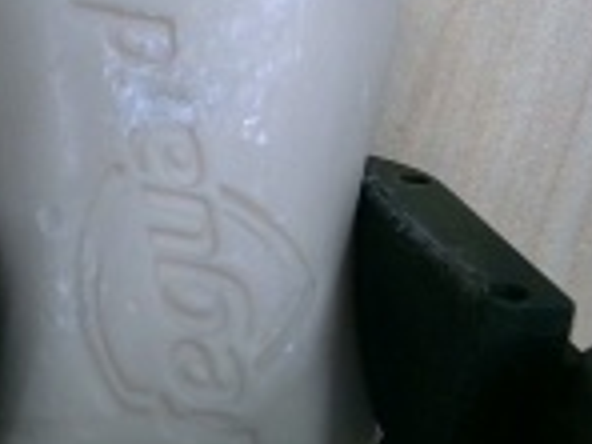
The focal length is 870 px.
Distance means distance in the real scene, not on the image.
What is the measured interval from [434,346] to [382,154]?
0.049 metres

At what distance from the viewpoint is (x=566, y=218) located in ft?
0.422

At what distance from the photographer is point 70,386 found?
0.070 m

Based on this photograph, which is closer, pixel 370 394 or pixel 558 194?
pixel 370 394

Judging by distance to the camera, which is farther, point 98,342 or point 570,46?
point 570,46

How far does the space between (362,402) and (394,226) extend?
0.054 feet

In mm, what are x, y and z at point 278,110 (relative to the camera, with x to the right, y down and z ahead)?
(-2, -10, 75)

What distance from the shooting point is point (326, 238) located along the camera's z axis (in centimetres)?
8.0

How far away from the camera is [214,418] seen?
2.83 inches

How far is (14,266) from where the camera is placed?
7.2cm

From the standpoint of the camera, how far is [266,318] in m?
0.074

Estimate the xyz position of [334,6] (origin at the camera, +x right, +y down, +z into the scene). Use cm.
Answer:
(0.3, -1.9, 7.9)

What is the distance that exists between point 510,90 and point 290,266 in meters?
0.064

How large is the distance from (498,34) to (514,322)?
6.5 centimetres

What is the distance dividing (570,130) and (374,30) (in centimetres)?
5.5

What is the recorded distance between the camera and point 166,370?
71mm

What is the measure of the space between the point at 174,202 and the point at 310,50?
18 millimetres

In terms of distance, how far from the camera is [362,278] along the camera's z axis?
0.089 metres

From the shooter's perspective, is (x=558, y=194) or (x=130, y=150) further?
(x=558, y=194)

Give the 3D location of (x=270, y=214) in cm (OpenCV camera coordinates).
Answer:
(-0.2, -0.1, 7.5)

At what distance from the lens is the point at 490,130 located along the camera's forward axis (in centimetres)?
12.7
